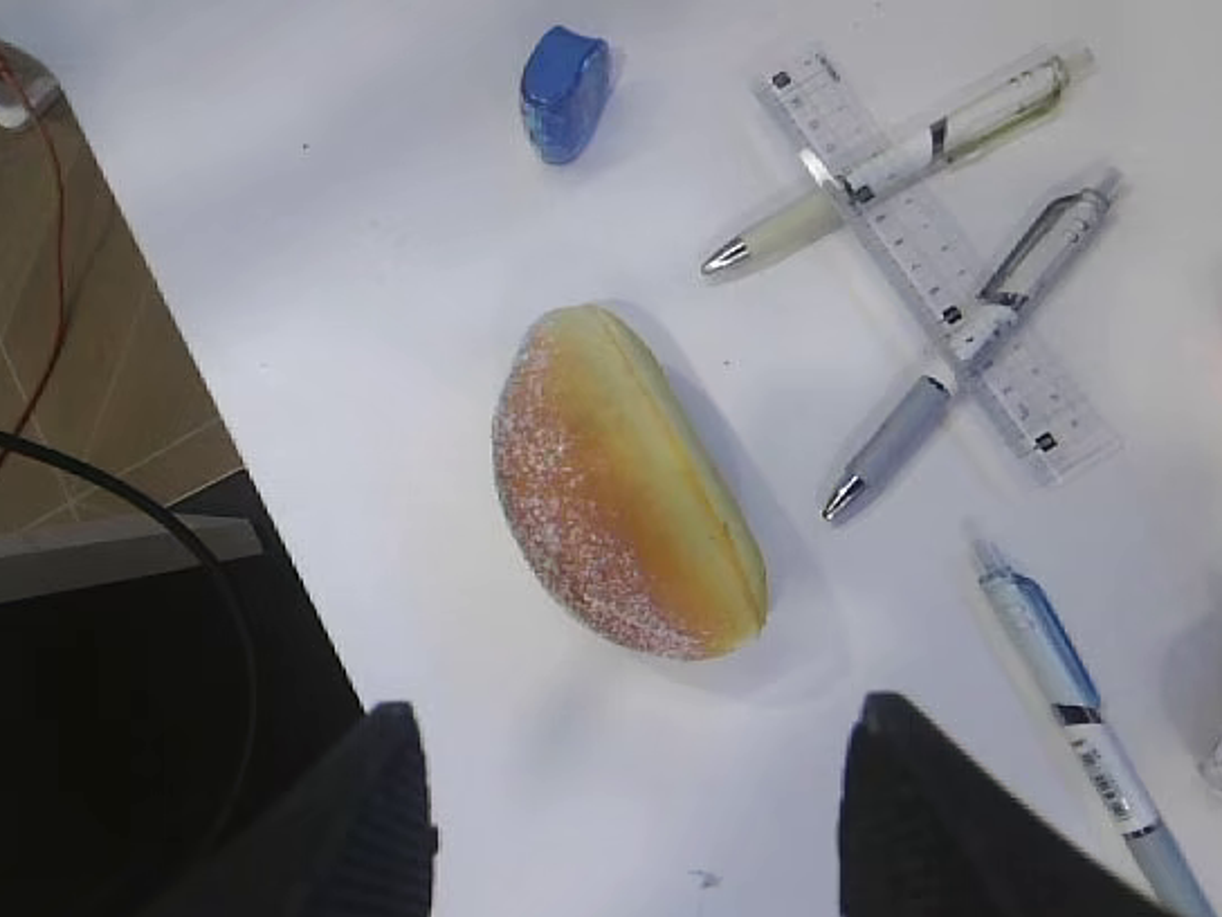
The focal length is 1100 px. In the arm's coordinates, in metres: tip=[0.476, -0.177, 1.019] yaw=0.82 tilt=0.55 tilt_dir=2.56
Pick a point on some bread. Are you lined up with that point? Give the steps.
Bread: pixel (621, 511)
Where the gripper would land: (683, 663)
Offset right in the image: about -0.016 m
Offset up in the image: about 0.042 m
Image right, in the arm's axes = (cos(yaw), sin(yaw)) = (cos(0.82), sin(0.82)) = (0.682, 0.731)
Image up, in the arm's axes = (-sin(yaw), cos(yaw)) = (-0.731, 0.682)
Move = offset right * image right + offset up * image up = -0.016 * (0.682, 0.731) + 0.042 * (-0.731, 0.682) = (-0.042, 0.017) m
New position = tip + move = (0.476, -0.177) + (-0.042, 0.017) = (0.434, -0.160) m
Distance to move = sqrt((-0.042)^2 + 0.017^2) = 0.045 m
Lined up (within 0.02 m)? 0.045 >= 0.02, so no
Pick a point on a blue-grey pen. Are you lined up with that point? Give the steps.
Blue-grey pen: pixel (1020, 605)
Where the gripper would land: (683, 663)
Offset right in the image: about 0.102 m
Offset up in the image: about 0.016 m
Image right, in the arm's axes = (cos(yaw), sin(yaw)) = (cos(0.82), sin(0.82)) = (0.682, 0.731)
Image up, in the arm's axes = (-sin(yaw), cos(yaw)) = (-0.731, 0.682)
Move = offset right * image right + offset up * image up = 0.102 * (0.682, 0.731) + 0.016 * (-0.731, 0.682) = (0.058, 0.085) m
New position = tip + move = (0.476, -0.177) + (0.058, 0.085) = (0.534, -0.092) m
Distance to move = sqrt(0.058^2 + 0.085^2) = 0.103 m
Lined up (within 0.02 m)? 0.103 >= 0.02, so no
